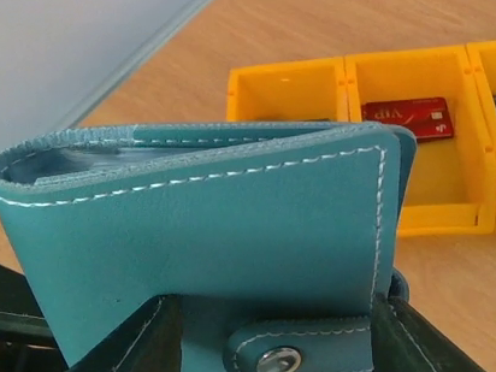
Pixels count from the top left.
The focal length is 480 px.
**Question:** Suppose you stand behind the camera facing the same way. Which shoulder, right or left, is the red VIP credit card located at [424, 116] closer to?
**Answer:** right

**Question:** Would a small move of the gripper to the camera's right take it farther from the red VIP credit card located at [424, 116]?
**Answer:** no

